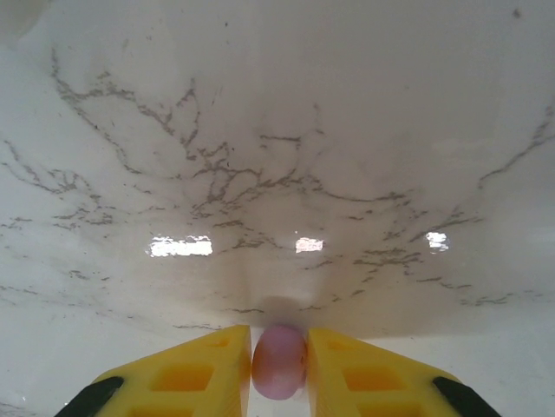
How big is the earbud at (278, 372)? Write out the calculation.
Physical size: about 1.9 cm
Endpoints: (278, 400), (280, 324)
Size in the image = sqrt((280 - 278)^2 + (400 - 324)^2) = 76 px
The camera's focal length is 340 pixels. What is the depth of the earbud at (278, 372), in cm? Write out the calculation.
Distance = focal length * physical size / size in the image = 340 * 1.9 / 76 = 8.5 cm
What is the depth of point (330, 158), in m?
0.07
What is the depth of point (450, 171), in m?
0.07
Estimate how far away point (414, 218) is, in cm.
7.3
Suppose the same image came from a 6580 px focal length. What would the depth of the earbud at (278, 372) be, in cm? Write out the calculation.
Distance = focal length * physical size / size in the image = 6580 * 1.9 / 76 = 164.5 cm
